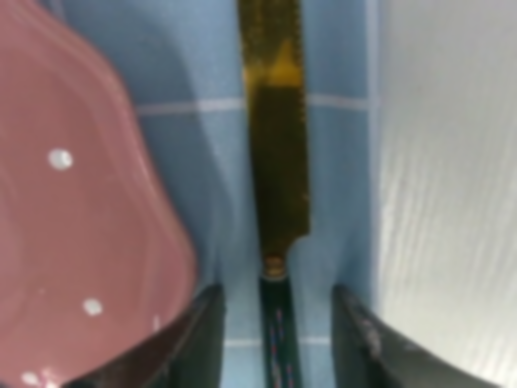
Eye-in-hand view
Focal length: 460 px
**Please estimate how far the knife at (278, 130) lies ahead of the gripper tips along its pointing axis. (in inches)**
0.8 in

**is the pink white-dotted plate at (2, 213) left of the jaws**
yes

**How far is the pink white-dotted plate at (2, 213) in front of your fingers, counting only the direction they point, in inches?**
0.4 in

